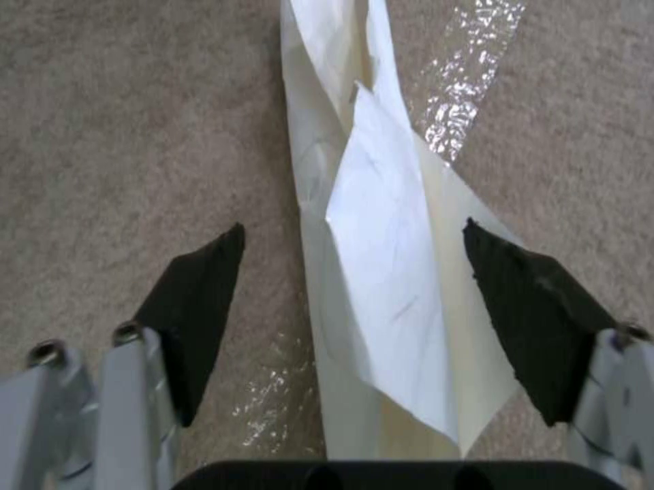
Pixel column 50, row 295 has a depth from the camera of 18 cm.
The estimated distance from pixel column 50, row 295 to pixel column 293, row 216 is 13 cm.
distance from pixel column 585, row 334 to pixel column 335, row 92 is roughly 13 cm
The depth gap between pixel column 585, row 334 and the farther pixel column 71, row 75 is 15 cm.
